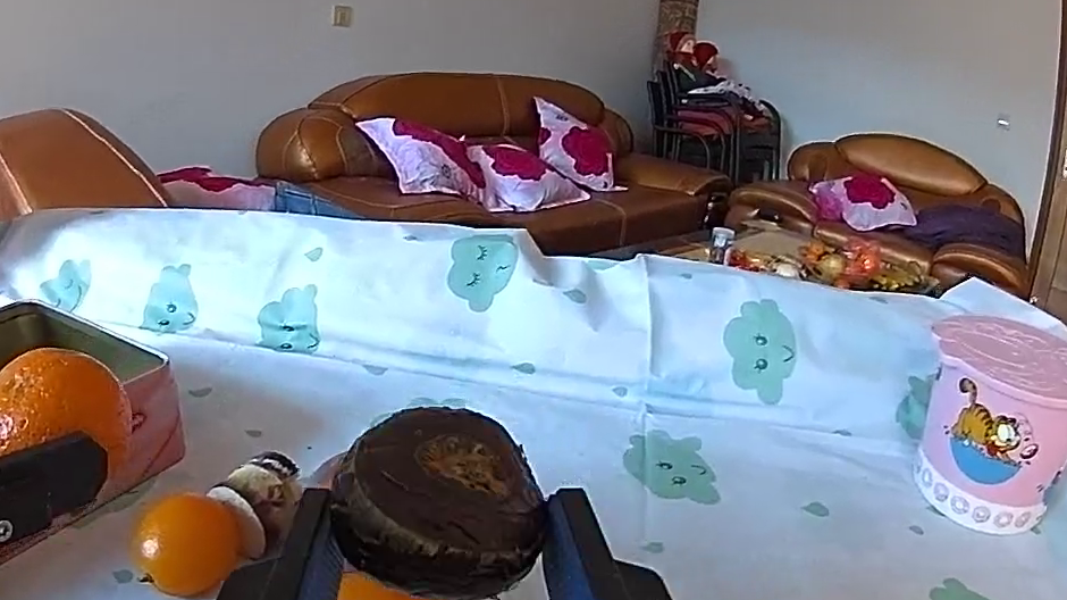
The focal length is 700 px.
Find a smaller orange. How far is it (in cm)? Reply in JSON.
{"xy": [186, 541], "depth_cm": 21.4}
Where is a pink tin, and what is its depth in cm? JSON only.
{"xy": [1011, 403], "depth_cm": 23.2}
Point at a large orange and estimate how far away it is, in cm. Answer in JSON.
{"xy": [41, 398], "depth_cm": 15.3}
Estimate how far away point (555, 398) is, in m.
0.377
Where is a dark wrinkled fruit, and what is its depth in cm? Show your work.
Position in the image: (438, 500)
Edges: (334, 503), (544, 503)
Apparent span = 544 - 334 = 210 px
Physical span ≈ 3.4 cm
Depth = focal length * physical span / apparent span = 700 * 3.4 / 210 = 11.3 cm
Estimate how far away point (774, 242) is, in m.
2.012
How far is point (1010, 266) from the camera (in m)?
2.264
